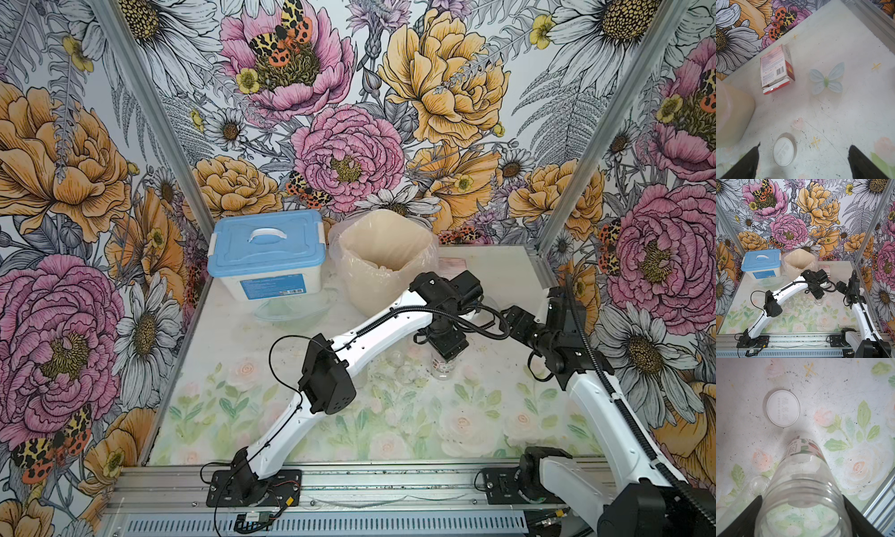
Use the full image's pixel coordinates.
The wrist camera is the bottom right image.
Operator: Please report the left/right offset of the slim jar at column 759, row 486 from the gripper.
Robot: left 97mm
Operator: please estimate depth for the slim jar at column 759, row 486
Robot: 232mm
